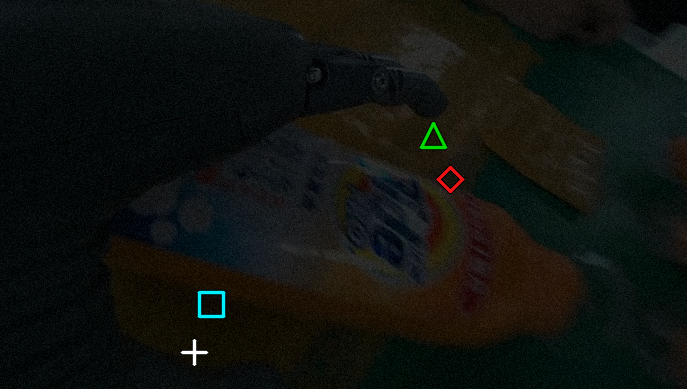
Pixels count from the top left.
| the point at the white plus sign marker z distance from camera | 0.176 meters. |
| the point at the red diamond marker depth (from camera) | 0.285 meters. |
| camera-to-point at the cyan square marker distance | 0.191 meters. |
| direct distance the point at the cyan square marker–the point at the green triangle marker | 0.214 meters. |
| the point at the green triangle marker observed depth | 0.298 meters. |
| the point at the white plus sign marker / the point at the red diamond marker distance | 0.215 meters. |
